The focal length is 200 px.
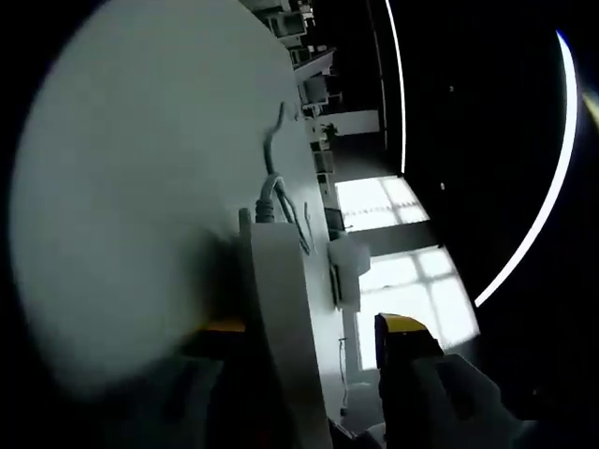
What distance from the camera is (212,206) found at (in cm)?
10.6

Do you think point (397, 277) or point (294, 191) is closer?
point (294, 191)

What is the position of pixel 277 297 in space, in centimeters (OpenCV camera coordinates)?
(-1.7, 3.4, 8.5)

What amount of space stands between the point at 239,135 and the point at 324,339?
0.522 meters

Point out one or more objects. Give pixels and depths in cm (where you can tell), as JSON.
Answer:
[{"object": "power strip", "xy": [281, 309], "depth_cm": 8.4}, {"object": "desk", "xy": [122, 187]}]

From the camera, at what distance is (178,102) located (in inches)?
2.77

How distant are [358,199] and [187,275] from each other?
14.464 feet

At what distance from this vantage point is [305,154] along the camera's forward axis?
64.4 cm

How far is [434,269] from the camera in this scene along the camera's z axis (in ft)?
8.818

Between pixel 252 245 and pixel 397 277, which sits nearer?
pixel 252 245

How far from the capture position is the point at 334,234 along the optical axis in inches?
117.83

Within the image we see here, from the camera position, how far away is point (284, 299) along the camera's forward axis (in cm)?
8.6

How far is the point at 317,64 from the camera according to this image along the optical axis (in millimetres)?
912

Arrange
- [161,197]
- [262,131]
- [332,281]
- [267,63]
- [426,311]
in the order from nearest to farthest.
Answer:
[161,197], [262,131], [267,63], [332,281], [426,311]

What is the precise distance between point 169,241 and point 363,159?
5727 millimetres

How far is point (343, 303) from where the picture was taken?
1.103 m

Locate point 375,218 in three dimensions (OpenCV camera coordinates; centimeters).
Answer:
(124.5, -11.1, 382.1)

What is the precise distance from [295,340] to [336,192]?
15.218 feet
